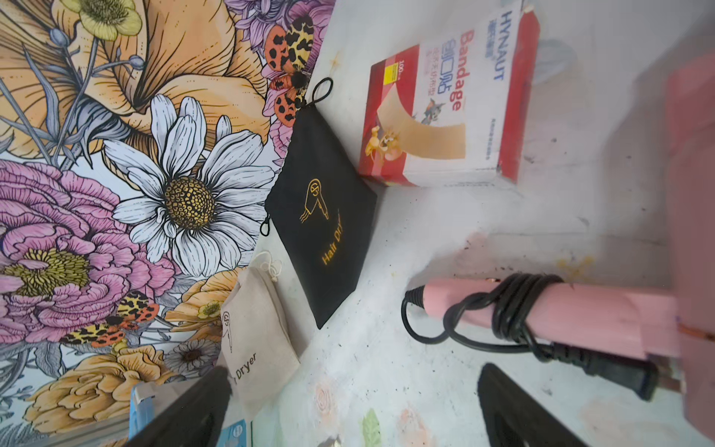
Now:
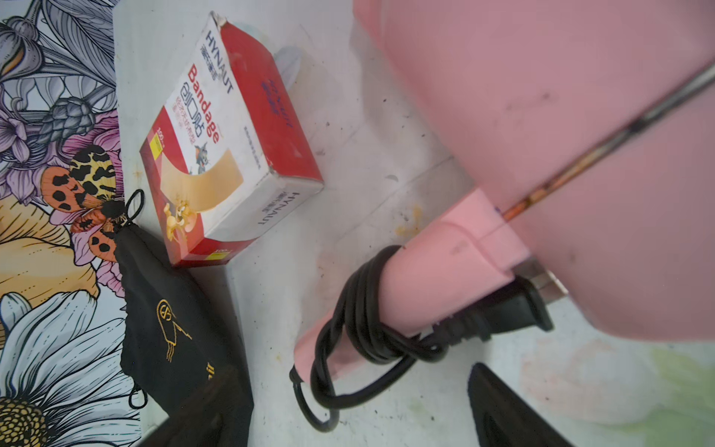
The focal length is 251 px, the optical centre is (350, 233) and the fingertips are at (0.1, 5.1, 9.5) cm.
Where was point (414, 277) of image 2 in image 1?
[571, 311]
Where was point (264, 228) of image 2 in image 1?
[441, 187]
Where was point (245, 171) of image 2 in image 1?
[470, 152]
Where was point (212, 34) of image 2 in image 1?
[511, 16]
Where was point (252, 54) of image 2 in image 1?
[531, 47]
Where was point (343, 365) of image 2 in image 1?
[464, 320]
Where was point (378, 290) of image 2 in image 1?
[536, 300]
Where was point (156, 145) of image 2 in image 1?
[391, 72]
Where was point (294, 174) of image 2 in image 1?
[507, 175]
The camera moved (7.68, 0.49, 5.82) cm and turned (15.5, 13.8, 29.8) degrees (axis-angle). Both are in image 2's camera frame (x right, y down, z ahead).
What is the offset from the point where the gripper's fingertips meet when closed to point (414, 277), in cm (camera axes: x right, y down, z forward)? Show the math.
Match in image 1: (571, 311)
Lens distortion: small
With the camera's turn undone = (571, 311) rotated by (-15.5, -13.8, -29.8) degrees = (515, 271)
Disparity in x = 515 − 414 = 101 px
Pixels from centre = 515 − 350 = 165 px
Depth = (focal length × move right − pixels from centre × move ahead) / disparity = (251 × 7.68 − 165 × 5.82) / 101 = (1927.68 − 960.3) / 101 = 967.38 / 101 = 9.6 cm
Right of the camera = (x − centre x) × depth / focal length = (414 − 350) × 9.6 / 251 = 2.4 cm
Down from the camera = (y − centre y) × depth / focal length = (277 − 233) × 9.6 / 251 = 1.7 cm
Offset = (right, down, depth) − fingertips = (2.4, 1.7, 9.6) − (0.1, 5.1, 9.5) = (2.3, -3.4, 0.1) cm
Between the fingers? no
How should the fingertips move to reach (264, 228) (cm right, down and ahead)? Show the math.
Match in image 1: (441, 187)
Lens distortion: small
With the camera's turn undone = (441, 187) rotated by (-15.5, -13.8, -29.8) degrees = (362, 232)
Disparity in x = 362 − 264 = 98 px
Pixels from centre = 362 − 350 = 12 px
Depth = (focal length × move right − pixels from centre × move ahead) / disparity = (251 × 7.68 − 12 × 5.82) / 98 = (1927.68 − 69.84) / 98 = 1857.84 / 98 = 19.0 cm
Right of the camera = (x − centre x) × depth / focal length = (264 − 350) × 19.0 / 251 = -6.5 cm
Down from the camera = (y − centre y) × depth / focal length = (228 − 233) × 19.0 / 251 = -0.4 cm
Offset = (right, down, depth) − fingertips = (-6.5, -0.4, 19.0) − (0.1, 5.1, 9.5) = (-6.6, -5.5, 9.5) cm
Between the fingers? no
